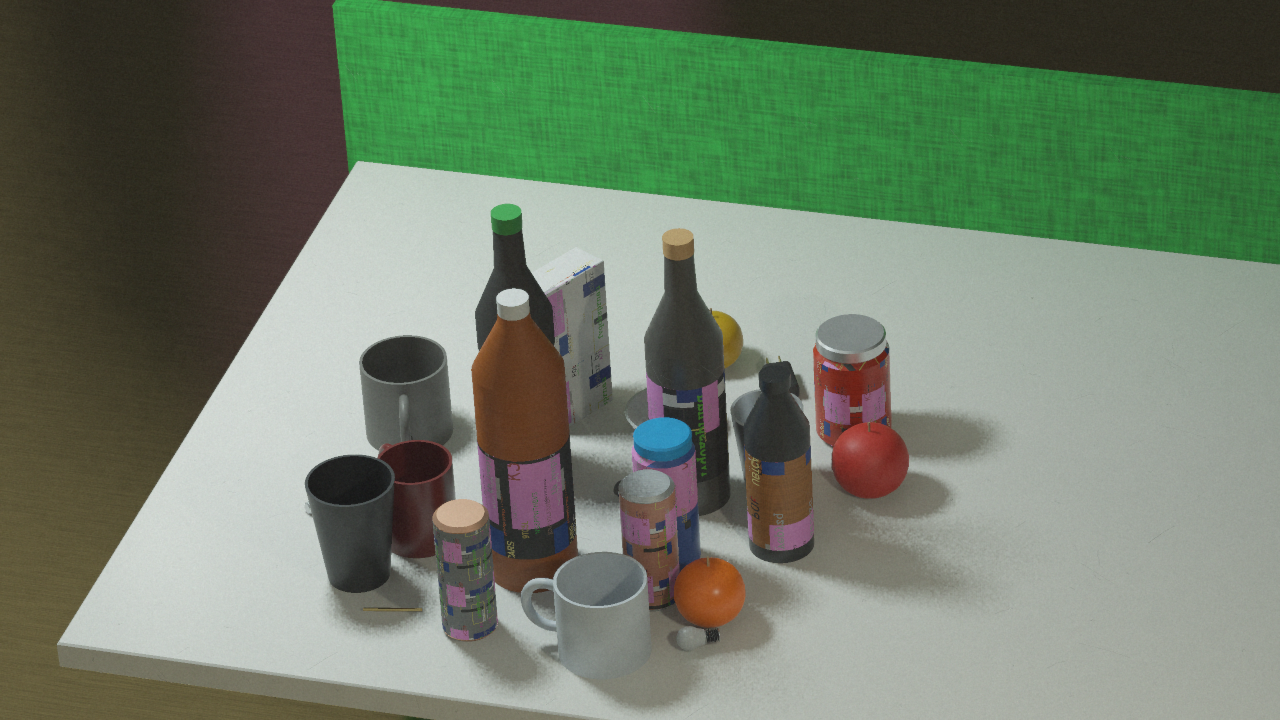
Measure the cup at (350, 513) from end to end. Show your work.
Real size ≈ 13.3 cm
Edges: (350, 454), (350, 592)
Apparent size = 592 − 454 = 138 px
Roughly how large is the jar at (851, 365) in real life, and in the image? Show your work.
Real size ≈ 11.0 cm
Edges: (850, 314), (853, 425)
Apparent size = √((853 − 850)² + (425 − 314)²) = 111 px
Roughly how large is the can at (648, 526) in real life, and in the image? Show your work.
Real size ≈ 13.9 cm
Edges: (645, 470), (654, 610)
Apparent size = √((654 − 645)² + (610 − 470)²) = 140 px
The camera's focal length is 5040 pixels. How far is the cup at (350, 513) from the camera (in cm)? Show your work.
Depth = focal length × real size ÷ apparent size = 5040 × 13.3 ÷ 138 = 485.7 cm
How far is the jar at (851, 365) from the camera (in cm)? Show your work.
Depth = focal length × real size ÷ apparent size = 5040 × 11.0 ÷ 111 = 499.5 cm
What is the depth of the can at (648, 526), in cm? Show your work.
Depth = focal length × real size ÷ apparent size = 5040 × 13.9 ÷ 140 = 500.4 cm
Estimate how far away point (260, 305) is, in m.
6.566
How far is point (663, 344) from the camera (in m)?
4.819
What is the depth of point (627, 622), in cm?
468.5
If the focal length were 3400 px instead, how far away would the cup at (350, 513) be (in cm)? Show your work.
Depth = focal length × real size ÷ apparent size = 3400 × 13.3 ÷ 138 = 327.7 cm
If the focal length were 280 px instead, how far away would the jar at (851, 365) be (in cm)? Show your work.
Depth = focal length × real size ÷ apparent size = 280 × 11.0 ÷ 111 = 27.7 cm
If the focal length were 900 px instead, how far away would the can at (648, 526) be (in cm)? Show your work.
Depth = focal length × real size ÷ apparent size = 900 × 13.9 ÷ 140 = 89.4 cm
